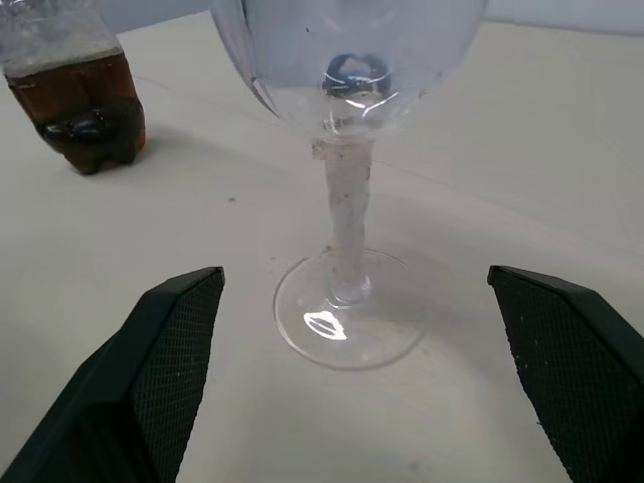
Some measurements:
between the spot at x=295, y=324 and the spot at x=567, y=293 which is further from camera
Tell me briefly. The farther one is the spot at x=295, y=324.
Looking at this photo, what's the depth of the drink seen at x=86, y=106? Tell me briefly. About 26 cm from the camera.
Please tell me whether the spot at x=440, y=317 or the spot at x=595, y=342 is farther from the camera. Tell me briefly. the spot at x=440, y=317
